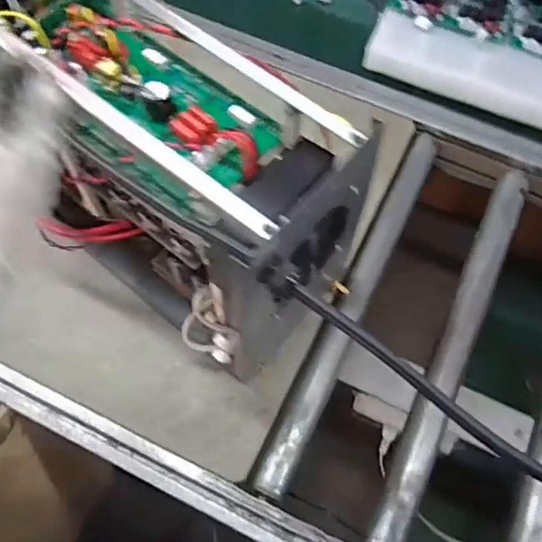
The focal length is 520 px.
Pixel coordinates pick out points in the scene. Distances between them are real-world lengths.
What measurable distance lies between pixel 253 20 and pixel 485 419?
80.1 cm

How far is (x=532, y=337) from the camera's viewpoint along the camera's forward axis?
1.108m

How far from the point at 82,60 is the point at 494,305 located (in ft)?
3.266

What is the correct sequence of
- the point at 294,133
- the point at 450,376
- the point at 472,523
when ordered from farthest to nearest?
1. the point at 472,523
2. the point at 450,376
3. the point at 294,133

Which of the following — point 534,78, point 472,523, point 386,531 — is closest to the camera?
point 386,531

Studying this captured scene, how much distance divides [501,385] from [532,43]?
682mm

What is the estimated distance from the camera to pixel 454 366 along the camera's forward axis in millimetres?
668

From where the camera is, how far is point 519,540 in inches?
22.73

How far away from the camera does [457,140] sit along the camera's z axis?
0.850m

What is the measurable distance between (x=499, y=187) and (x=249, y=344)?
47.1 cm

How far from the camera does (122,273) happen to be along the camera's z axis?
72.7 cm

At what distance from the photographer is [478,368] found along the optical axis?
3.794ft

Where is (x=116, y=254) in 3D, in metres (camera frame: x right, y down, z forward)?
(-0.223, -0.022, 0.747)

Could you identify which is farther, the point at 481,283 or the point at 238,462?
the point at 481,283

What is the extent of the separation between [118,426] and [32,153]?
1.316 ft

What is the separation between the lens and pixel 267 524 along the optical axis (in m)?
0.570

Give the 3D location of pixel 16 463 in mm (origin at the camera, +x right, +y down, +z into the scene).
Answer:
(-346, 263, 689)

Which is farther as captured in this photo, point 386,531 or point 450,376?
point 450,376

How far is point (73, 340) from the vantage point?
0.644 metres

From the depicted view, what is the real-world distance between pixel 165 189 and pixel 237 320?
223 millimetres

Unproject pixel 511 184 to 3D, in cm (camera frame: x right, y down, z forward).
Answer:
(36.6, -13.0, 79.6)

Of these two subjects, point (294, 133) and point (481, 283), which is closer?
point (294, 133)

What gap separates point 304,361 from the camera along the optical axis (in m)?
0.641
